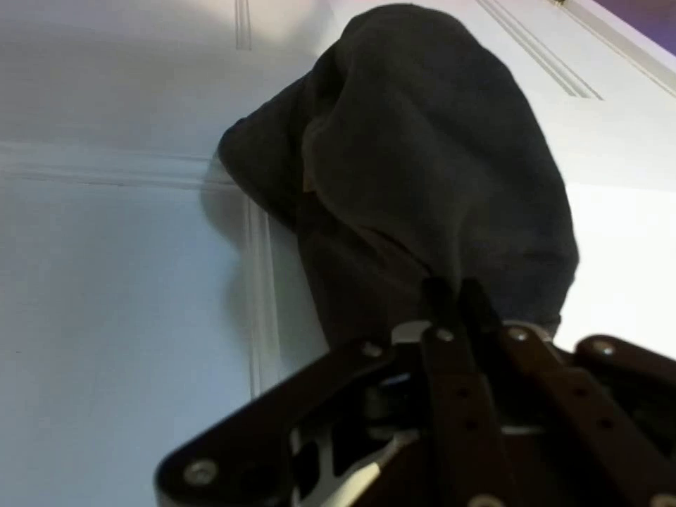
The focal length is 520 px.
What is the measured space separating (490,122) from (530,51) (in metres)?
0.545

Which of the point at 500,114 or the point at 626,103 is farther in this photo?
the point at 626,103

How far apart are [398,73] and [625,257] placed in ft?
0.915

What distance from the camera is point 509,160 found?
190mm

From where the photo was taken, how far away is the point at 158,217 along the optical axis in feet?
1.013

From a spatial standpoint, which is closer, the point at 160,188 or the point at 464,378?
the point at 464,378

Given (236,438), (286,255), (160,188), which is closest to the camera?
(236,438)

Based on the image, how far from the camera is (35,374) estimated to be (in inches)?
8.92

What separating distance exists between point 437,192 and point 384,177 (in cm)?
2.2

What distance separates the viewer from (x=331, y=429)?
104 millimetres

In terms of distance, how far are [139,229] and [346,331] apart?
15.0cm

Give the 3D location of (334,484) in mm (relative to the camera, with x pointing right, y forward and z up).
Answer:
(-1, 109, -49)

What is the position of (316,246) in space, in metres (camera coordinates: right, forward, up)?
(-0.010, 0.235, 0.003)

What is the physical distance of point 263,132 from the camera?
30.0 cm

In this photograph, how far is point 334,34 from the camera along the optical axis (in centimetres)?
55.8

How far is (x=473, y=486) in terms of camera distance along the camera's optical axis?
7.2 centimetres

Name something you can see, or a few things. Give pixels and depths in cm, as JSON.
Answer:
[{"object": "soft dark grey hat", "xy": [424, 141], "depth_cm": 18.9}, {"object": "white door", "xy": [115, 282], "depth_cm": 26.9}]

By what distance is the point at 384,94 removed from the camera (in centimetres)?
19.8
